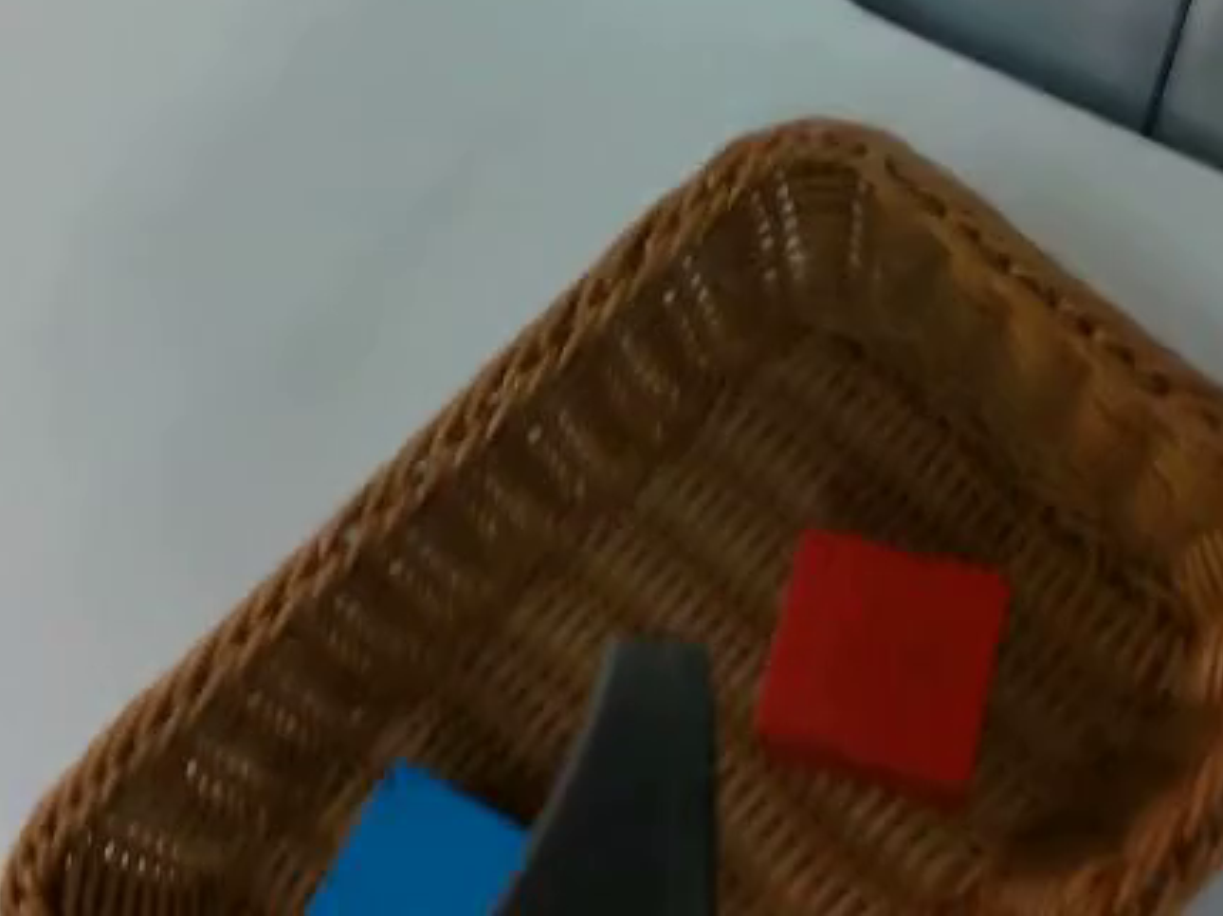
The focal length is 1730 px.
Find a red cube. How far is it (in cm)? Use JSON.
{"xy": [877, 687], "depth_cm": 39.0}
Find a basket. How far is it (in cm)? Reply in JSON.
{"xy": [820, 345], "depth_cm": 47.5}
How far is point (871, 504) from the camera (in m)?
0.46
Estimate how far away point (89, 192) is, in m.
0.55
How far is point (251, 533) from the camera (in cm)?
49.7
